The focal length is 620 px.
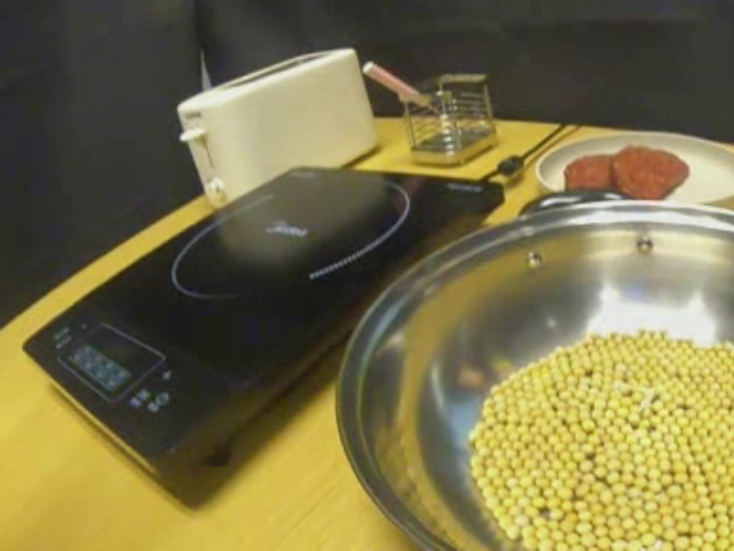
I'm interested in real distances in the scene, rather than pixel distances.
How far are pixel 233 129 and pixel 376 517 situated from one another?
1.618ft

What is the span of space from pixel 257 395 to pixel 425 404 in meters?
0.100

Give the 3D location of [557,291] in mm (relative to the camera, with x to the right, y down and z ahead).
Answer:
(109, 9, 337)

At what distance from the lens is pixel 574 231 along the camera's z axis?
0.338 metres

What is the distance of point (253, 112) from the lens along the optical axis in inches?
24.83

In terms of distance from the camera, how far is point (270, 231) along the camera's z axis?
1.641ft

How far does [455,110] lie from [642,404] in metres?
0.505

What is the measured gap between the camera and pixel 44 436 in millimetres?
425

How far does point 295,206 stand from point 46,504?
1.102 feet

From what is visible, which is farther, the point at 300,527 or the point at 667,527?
the point at 300,527

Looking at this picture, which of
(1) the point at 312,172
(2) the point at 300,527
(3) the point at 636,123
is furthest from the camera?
(3) the point at 636,123

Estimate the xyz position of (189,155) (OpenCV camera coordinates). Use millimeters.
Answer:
(-355, -275, 1146)

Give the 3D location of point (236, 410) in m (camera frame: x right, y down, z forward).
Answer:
(-0.073, 0.079, 0.320)

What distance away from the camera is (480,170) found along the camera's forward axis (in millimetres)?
656

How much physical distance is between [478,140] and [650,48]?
9.85 inches

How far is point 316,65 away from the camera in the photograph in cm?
67.4

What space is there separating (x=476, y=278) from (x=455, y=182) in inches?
7.92

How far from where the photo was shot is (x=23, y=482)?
38.4cm

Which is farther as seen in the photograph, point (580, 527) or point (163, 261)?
point (163, 261)

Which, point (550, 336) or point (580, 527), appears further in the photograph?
point (550, 336)

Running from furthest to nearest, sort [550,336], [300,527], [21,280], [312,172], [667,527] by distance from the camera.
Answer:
[21,280]
[312,172]
[550,336]
[300,527]
[667,527]

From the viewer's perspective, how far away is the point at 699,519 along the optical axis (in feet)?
0.676

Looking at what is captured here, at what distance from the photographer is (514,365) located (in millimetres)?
322
